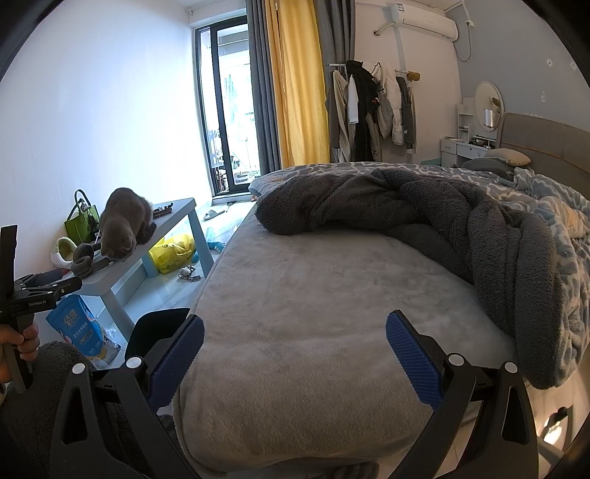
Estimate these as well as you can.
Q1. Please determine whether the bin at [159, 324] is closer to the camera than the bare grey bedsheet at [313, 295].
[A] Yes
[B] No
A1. B

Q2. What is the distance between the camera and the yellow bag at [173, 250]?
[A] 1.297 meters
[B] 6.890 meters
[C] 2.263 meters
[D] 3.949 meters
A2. A

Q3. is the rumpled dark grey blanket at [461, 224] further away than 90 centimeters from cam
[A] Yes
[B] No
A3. B

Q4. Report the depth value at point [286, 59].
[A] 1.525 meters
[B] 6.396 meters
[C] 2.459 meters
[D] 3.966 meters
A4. A

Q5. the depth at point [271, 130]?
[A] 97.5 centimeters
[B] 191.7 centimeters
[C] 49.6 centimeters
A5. B

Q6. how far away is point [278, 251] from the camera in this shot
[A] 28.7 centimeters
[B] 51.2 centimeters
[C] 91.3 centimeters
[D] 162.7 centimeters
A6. B

